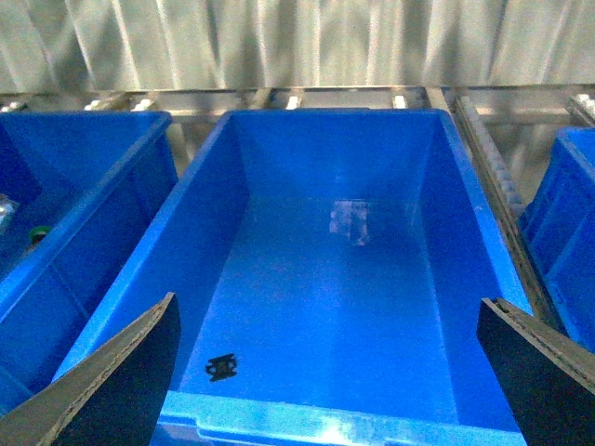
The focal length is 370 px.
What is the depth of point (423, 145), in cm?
63.3
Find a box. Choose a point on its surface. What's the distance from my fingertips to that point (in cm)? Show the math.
Where the fingertips would meet: at (326, 310), depth ≈ 10.0 cm
Box: at (335, 280), depth ≈ 56.0 cm
Forward = object depth − fingertip depth = 56.0 − 10.0 = 46.0 cm
Right of the fingertips ≈ 4.9 cm
Down from the fingertips ≈ 5.7 cm
Distance = √(forward² + right² + down²) = √(46.0² + 4.9² + 5.7²) = 46.6 cm
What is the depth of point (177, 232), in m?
0.43
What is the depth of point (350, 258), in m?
0.59
